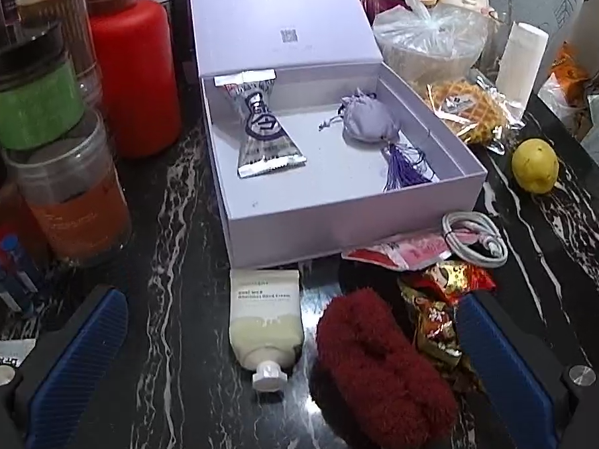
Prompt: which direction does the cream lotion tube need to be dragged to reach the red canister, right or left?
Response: Left.

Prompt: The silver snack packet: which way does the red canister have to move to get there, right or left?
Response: Right.

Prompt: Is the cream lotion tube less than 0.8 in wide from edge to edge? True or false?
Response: False.

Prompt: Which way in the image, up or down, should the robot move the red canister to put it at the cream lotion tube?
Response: Down.

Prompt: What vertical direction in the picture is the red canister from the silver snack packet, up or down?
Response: Up.

